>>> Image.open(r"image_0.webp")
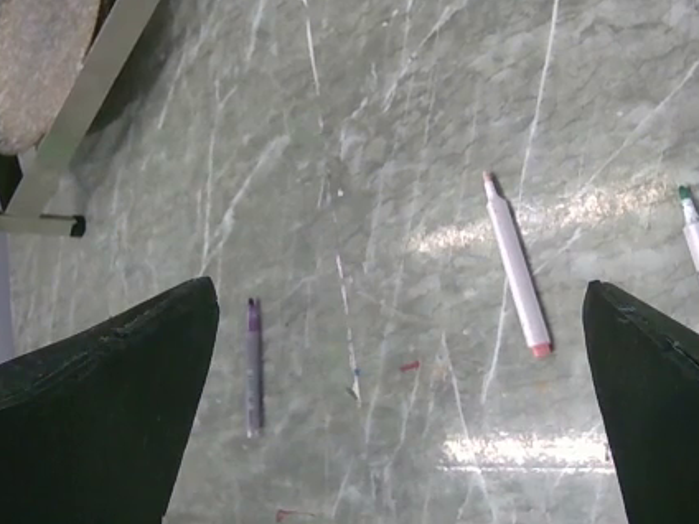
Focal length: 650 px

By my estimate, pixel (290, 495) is 0.496 metres from the camera.
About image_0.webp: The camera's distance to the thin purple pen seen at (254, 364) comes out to 0.514 metres.
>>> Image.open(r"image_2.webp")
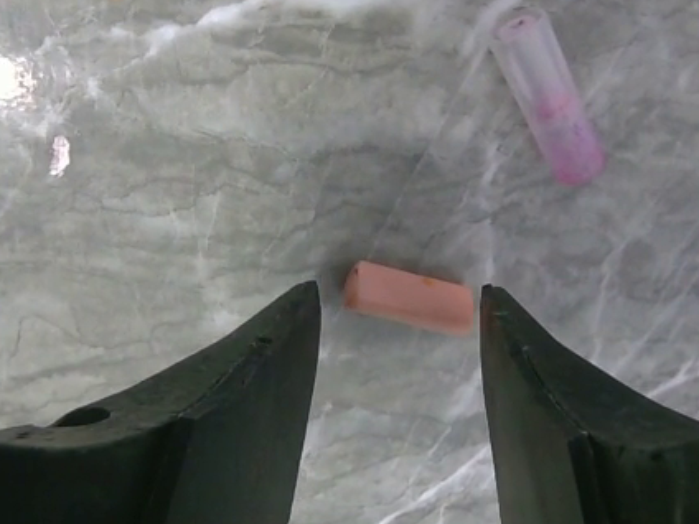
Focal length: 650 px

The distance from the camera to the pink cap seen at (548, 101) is 0.129 metres.
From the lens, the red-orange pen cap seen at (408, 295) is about 0.157 metres away.
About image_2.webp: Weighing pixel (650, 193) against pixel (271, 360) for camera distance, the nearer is pixel (271, 360).
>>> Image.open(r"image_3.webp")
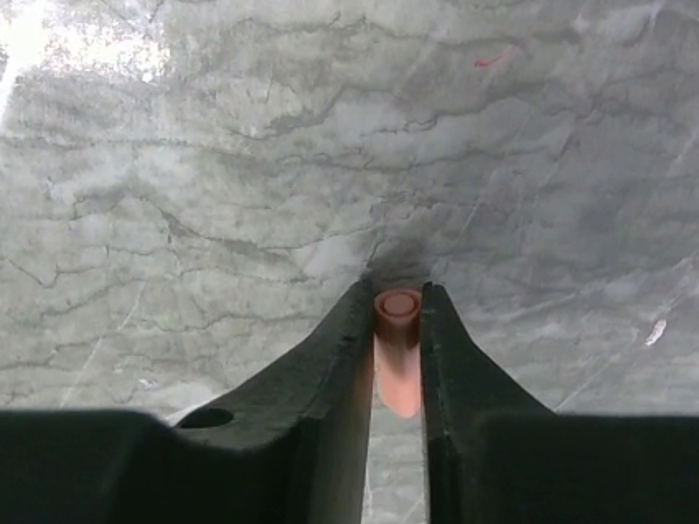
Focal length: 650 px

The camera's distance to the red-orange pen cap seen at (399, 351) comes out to 0.148 metres.
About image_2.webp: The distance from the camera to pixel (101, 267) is 0.148 metres.
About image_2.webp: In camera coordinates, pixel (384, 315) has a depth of 0.158 metres.
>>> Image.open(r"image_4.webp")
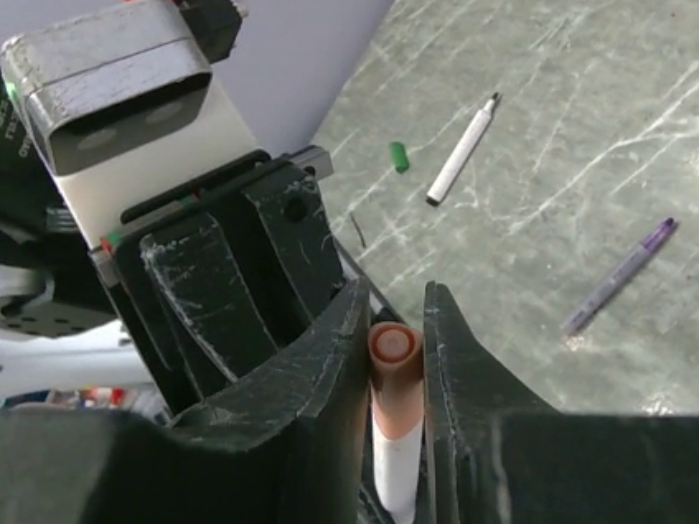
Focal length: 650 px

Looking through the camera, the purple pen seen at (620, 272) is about 0.412 metres away.
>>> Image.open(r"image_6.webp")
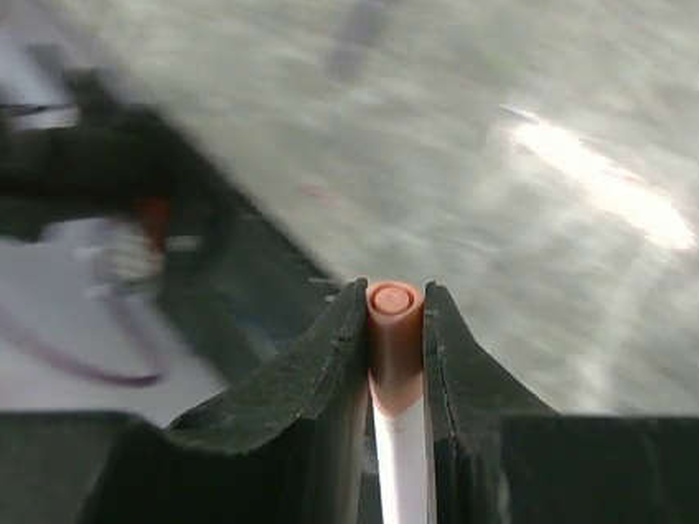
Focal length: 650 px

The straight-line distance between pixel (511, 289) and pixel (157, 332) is 0.304 metres.
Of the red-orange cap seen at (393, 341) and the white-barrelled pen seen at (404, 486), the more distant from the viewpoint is the white-barrelled pen.
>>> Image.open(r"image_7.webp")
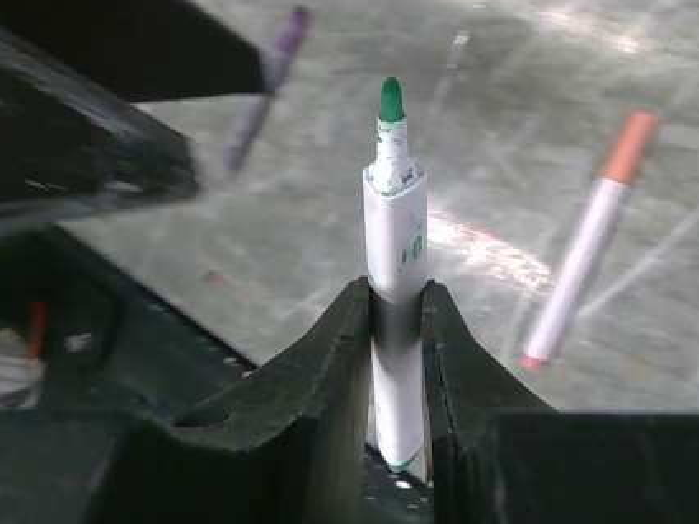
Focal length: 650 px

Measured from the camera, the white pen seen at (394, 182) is 0.118 metres away.
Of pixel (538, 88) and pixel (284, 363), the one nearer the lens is pixel (284, 363).
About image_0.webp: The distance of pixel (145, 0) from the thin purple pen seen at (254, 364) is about 0.305 metres.
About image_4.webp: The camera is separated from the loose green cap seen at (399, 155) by 0.613 metres.
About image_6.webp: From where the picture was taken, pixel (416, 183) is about 0.308 metres away.
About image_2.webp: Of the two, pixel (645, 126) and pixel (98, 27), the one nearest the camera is pixel (98, 27).
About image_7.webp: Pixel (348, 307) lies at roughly 0.125 metres from the camera.
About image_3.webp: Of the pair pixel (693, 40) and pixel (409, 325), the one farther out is pixel (409, 325).
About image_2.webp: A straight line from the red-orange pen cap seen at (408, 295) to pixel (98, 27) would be 0.087 metres long.
